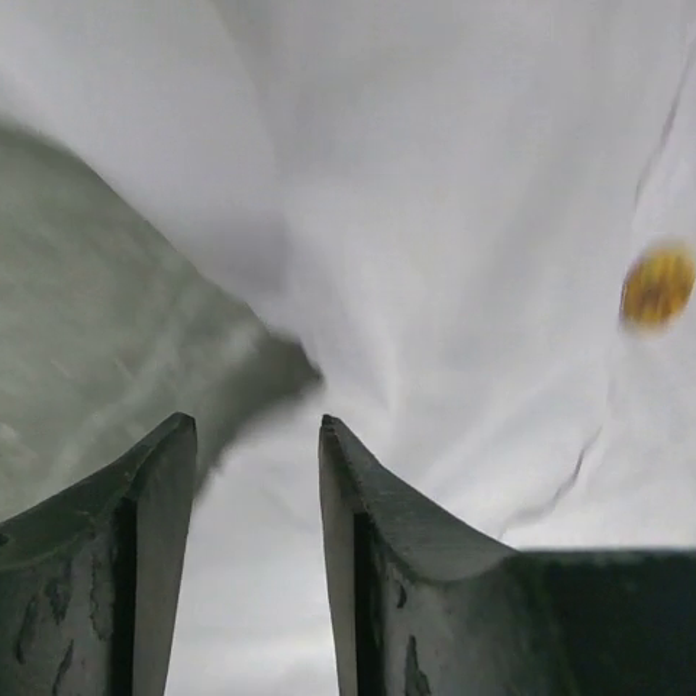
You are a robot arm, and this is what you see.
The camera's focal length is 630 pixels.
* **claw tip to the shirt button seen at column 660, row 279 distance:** 10.7 inches
